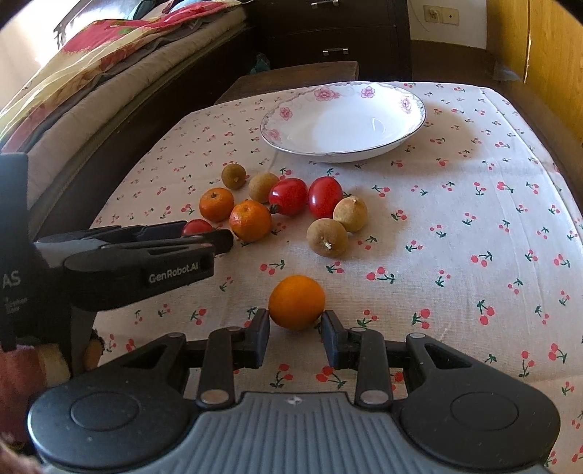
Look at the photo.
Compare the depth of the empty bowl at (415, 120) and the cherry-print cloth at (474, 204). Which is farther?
empty bowl

